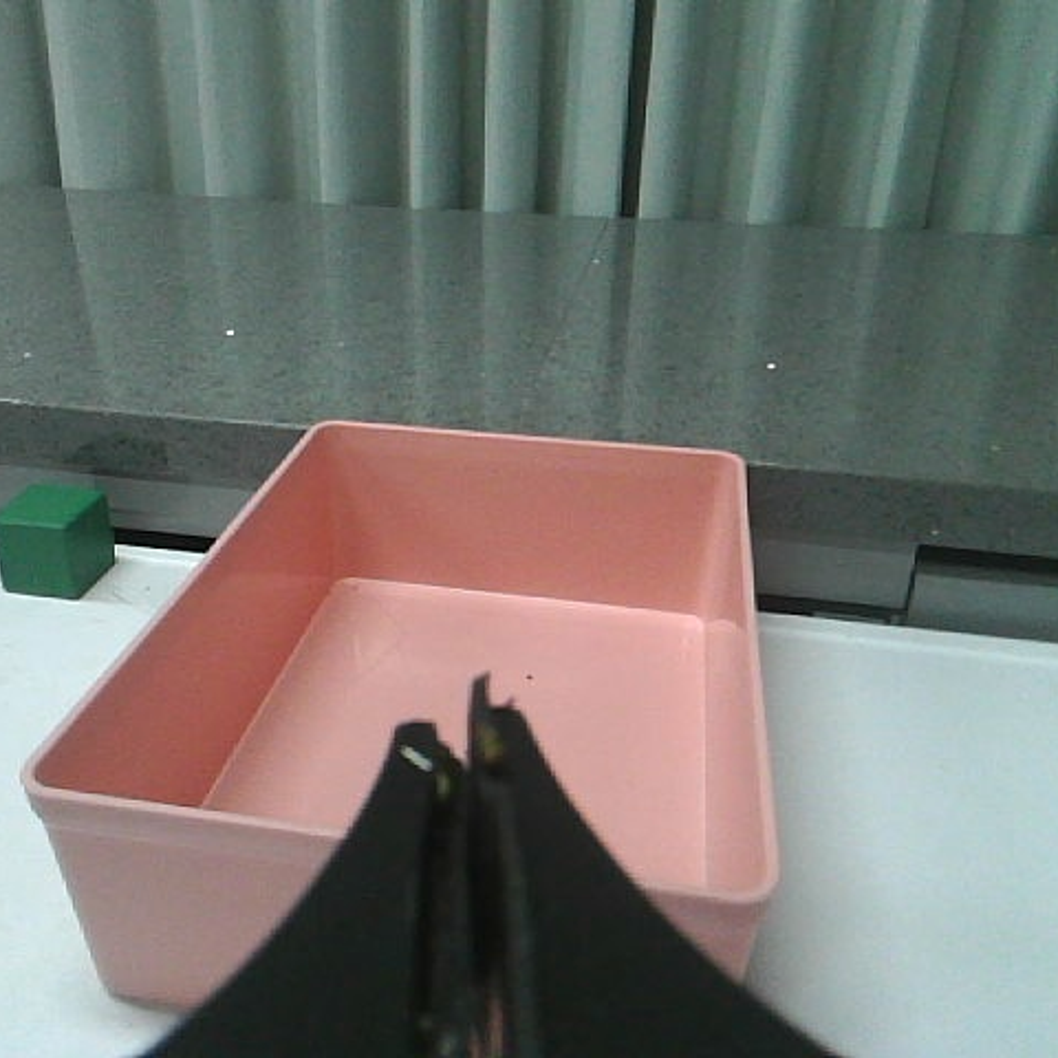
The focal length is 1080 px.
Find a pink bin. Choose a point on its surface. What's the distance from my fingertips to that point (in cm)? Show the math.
Where the fingertips would meet: at (470, 801), depth ≈ 11.7 cm
Pink bin: at (402, 563), depth ≈ 63.8 cm
Forward = object depth − fingertip depth = 63.8 − 11.7 = 52.1 cm
Right of the fingertips ≈ -2.7 cm
Down from the fingertips ≈ 0.3 cm
Straight-line distance = √(forward² + right² + down²) = √(52.1² + (-2.7)² + 0.3²) = 52.2 cm
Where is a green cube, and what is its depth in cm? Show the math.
Pixel: (56, 545)
Edge pixels: (51, 486), (51, 596)
Apparent size = 596 − 486 = 110 px
True size ≈ 6.7 cm
Distance from the camera = focal length × true size / apparent size = 1080 × 6.7 / 110 = 65.8 cm
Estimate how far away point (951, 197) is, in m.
1.121
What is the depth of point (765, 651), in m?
0.594
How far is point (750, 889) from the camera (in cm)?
31.1
